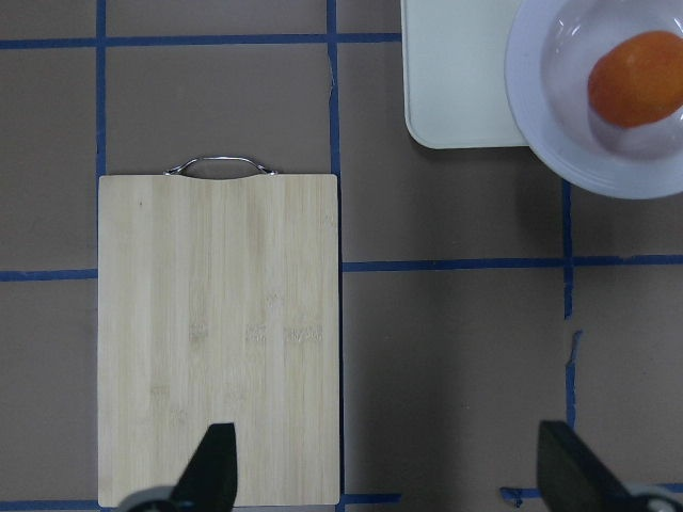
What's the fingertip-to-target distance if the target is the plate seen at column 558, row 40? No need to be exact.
around 41 centimetres
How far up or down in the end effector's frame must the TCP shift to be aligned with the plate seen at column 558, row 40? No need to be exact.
22 centimetres up
